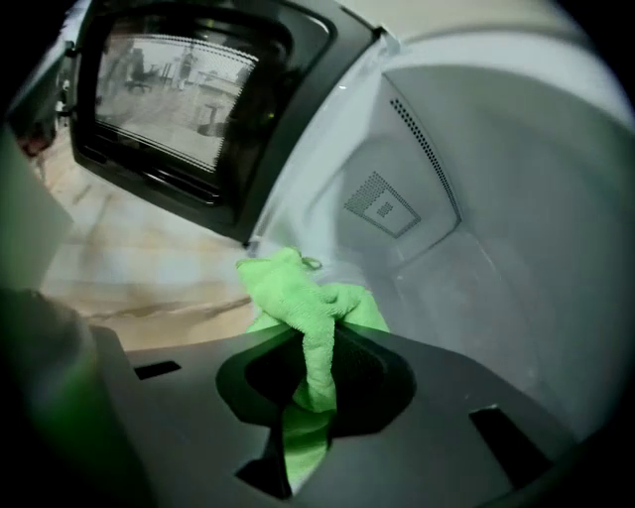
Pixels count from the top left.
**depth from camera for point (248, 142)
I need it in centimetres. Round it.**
9 cm

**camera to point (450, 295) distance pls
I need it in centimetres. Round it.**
19 cm

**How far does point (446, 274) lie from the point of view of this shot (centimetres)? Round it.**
20 cm

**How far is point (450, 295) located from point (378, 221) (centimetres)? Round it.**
18 cm

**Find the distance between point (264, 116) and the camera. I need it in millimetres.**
78 mm

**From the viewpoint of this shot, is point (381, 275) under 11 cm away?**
no

